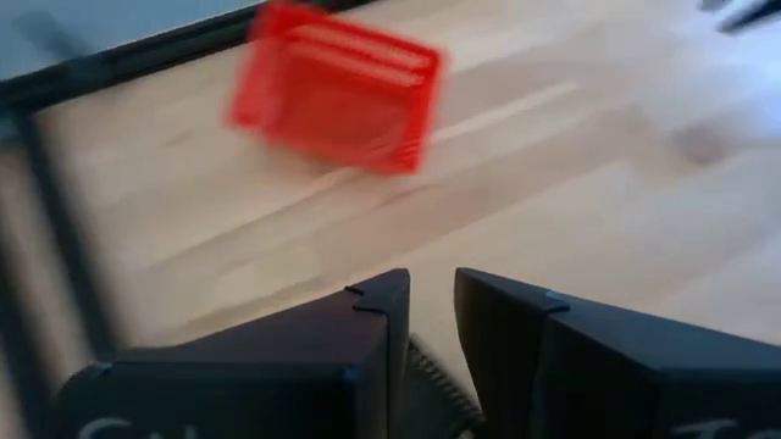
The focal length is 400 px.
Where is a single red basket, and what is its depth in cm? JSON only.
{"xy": [336, 100], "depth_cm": 35.7}
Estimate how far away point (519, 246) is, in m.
0.360
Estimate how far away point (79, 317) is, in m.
0.293
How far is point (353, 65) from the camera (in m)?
0.356
